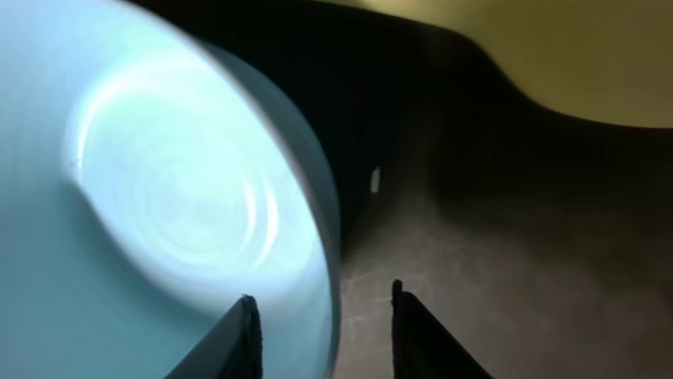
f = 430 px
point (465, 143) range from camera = 111 mm
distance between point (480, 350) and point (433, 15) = 93 mm
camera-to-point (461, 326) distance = 127 mm
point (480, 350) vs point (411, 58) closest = point (411, 58)
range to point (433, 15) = 101 mm
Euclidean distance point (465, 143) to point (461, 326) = 54 mm
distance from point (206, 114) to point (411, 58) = 56 mm
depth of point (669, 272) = 109 mm
